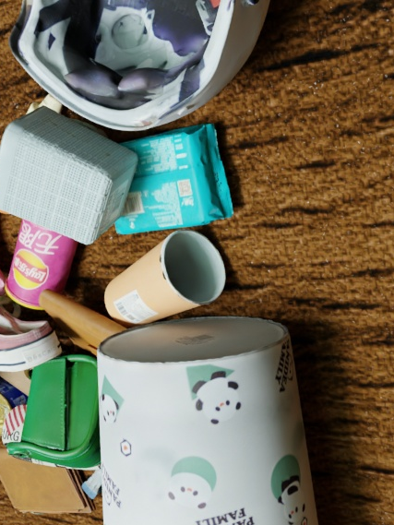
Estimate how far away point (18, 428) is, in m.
1.000
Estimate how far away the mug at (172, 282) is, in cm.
87.6
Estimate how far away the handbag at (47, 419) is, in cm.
98.7
